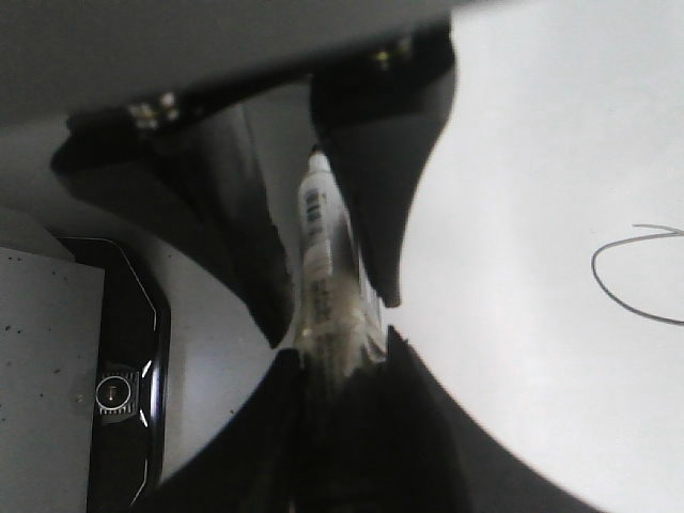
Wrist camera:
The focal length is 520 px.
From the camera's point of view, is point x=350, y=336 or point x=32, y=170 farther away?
point x=32, y=170
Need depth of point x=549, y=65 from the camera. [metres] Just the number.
0.342
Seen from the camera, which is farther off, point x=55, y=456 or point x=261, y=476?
point x=55, y=456
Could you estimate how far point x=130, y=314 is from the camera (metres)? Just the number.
0.916
